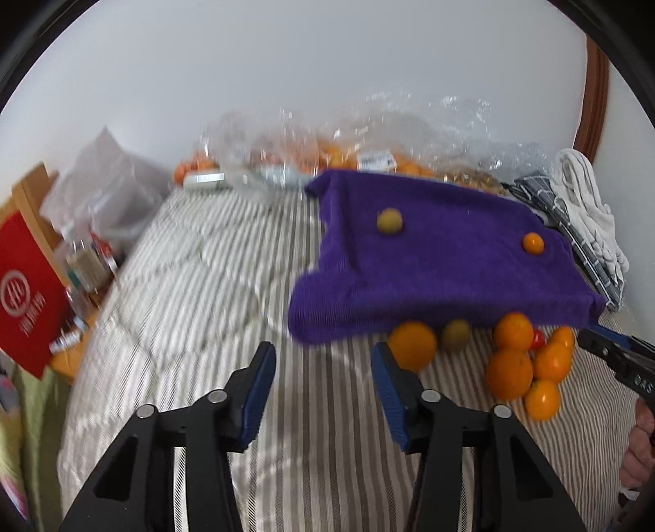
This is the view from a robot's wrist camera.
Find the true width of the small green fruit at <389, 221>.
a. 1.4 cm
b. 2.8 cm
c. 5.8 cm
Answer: b.
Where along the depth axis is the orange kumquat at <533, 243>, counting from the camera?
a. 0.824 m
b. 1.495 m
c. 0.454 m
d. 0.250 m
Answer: d.
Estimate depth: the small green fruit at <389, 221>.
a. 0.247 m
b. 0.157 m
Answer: a.
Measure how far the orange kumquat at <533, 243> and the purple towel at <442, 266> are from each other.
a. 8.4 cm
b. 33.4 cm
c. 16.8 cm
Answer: c.
